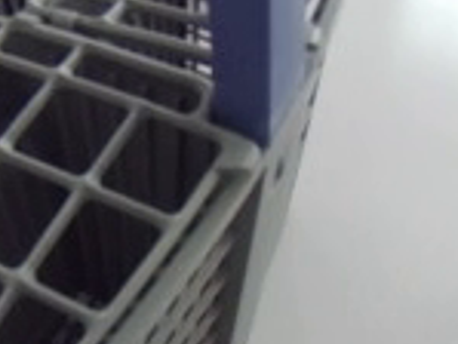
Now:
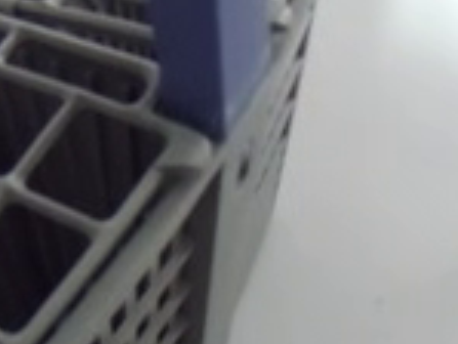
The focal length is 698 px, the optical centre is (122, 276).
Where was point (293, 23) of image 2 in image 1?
[321, 42]
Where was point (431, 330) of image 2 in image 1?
[436, 328]
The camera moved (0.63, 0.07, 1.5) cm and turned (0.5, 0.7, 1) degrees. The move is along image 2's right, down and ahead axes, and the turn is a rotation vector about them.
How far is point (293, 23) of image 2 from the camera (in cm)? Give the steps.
Match in image 1: (321, 42)
Lens distortion: too large to triangulate
Estimated depth ≈ 13.5 cm
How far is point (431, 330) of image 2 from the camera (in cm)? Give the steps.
Match in image 1: (436, 328)
Lens distortion: too large to triangulate
Estimated depth ≈ 21.2 cm
